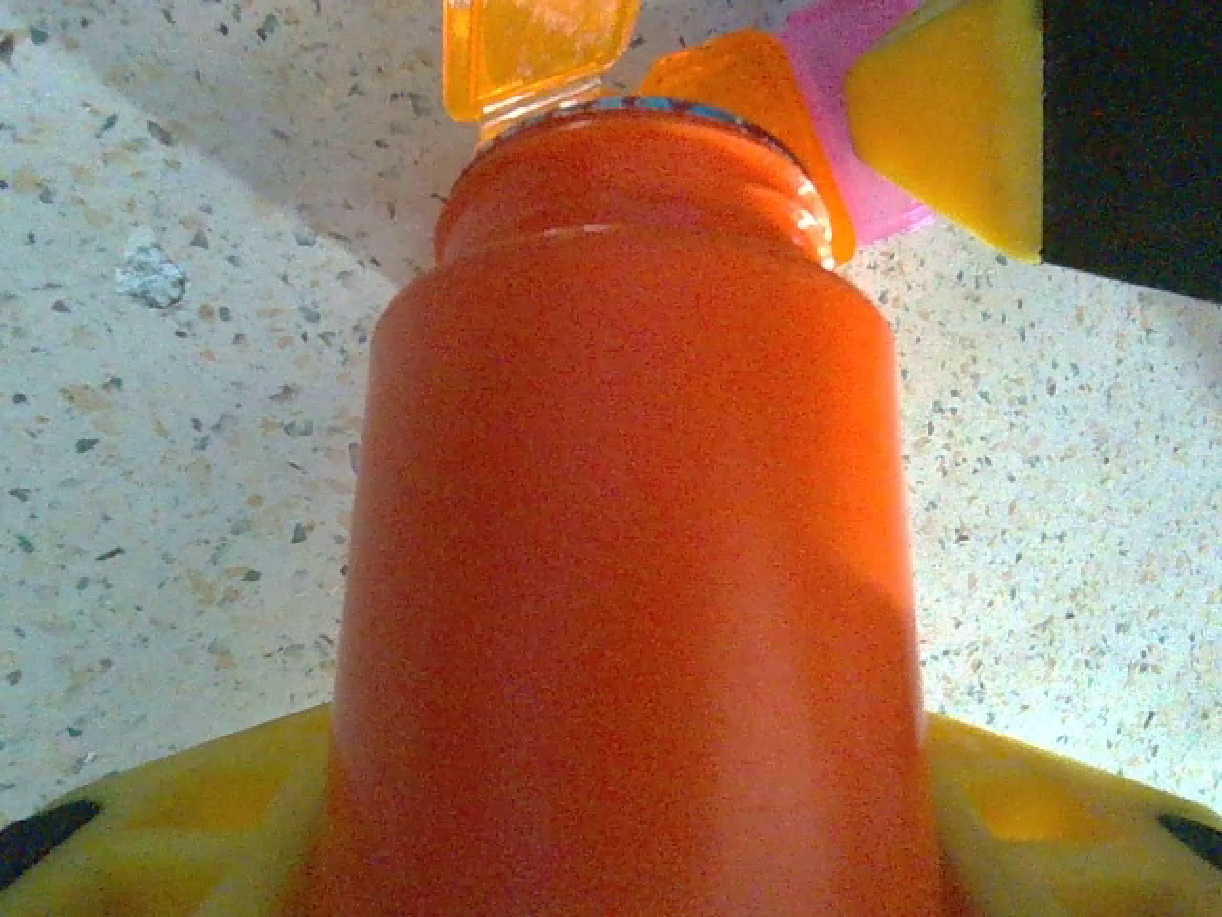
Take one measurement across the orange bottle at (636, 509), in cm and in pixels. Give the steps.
Actual span ≈ 4.5 cm
Edges: (356, 509), (902, 509)
Apparent span = 902 - 356 = 546 px
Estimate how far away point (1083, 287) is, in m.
0.182
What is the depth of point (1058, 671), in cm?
18.1
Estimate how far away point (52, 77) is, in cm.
9.7
